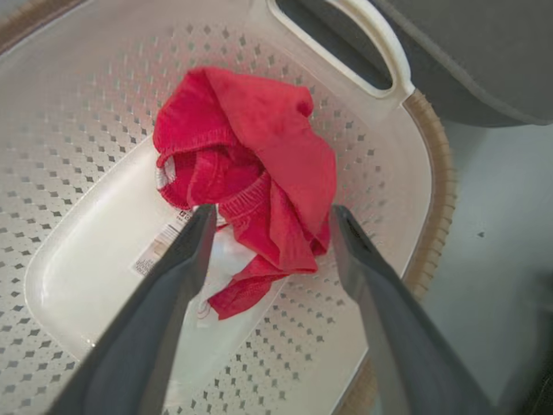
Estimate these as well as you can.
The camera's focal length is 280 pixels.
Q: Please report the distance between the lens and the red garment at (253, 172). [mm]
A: Looks like 214 millimetres.
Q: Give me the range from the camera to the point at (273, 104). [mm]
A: Roughly 194 millimetres.
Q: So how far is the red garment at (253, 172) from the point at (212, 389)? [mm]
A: Around 182 millimetres.
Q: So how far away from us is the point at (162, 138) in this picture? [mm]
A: About 216 millimetres from the camera.
